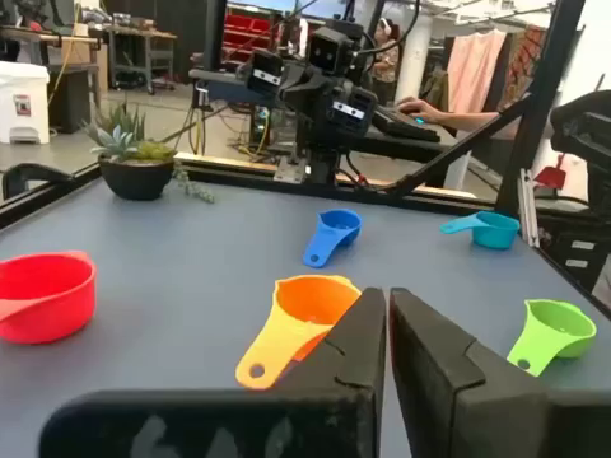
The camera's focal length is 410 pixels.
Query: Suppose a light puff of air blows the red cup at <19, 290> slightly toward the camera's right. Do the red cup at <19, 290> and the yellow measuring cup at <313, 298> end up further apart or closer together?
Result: Closer together
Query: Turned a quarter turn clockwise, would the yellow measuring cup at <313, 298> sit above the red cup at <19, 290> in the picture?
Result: No
